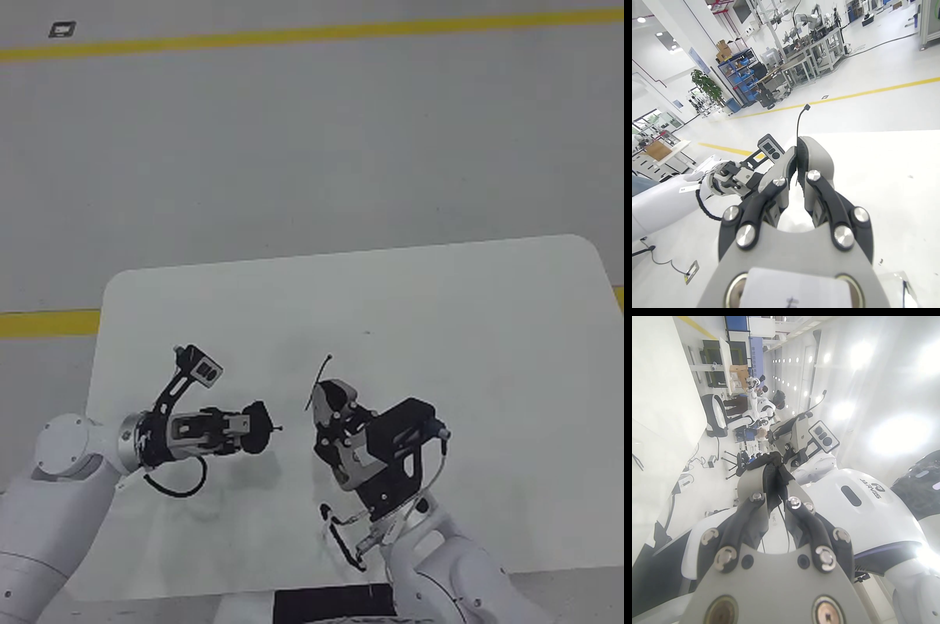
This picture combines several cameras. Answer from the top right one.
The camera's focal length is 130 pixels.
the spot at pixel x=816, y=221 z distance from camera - 9 cm
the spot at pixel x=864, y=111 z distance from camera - 165 cm
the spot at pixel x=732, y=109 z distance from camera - 534 cm
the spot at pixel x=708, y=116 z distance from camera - 630 cm
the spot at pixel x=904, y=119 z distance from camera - 126 cm
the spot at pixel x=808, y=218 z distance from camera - 38 cm
